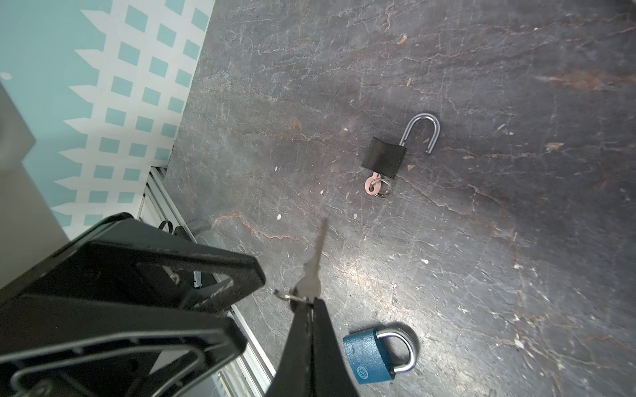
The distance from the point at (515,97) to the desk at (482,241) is 10.0 centimetres.
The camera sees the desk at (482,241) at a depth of 16.6 centimetres.
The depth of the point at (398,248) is 20.0 centimetres.
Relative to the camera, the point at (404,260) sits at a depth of 19.7 centimetres.
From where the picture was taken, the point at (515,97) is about 15.9 centimetres away.
